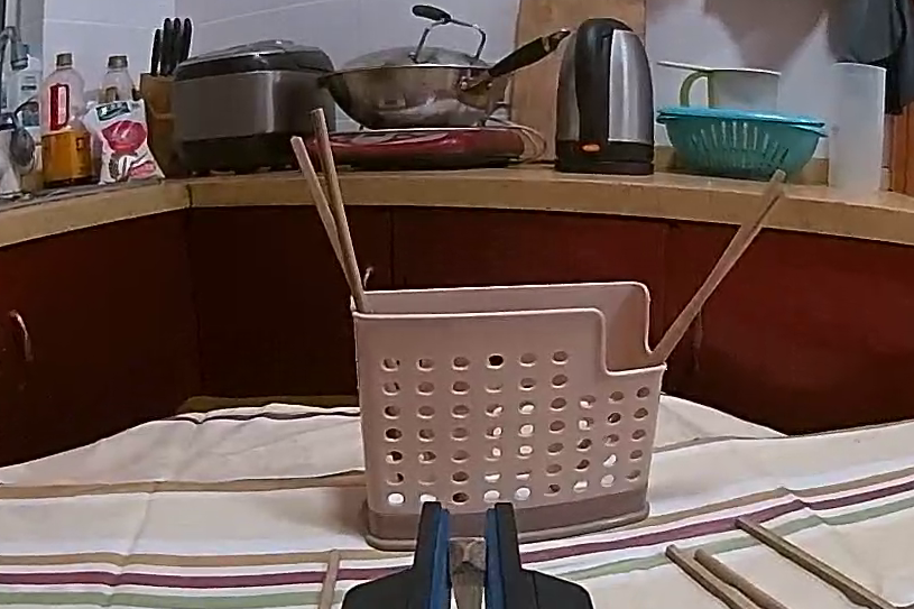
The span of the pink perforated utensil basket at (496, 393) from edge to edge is 0.18 meters.
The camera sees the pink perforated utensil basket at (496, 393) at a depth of 0.38 meters.
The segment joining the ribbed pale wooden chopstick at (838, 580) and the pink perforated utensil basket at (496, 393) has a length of 0.23 meters.
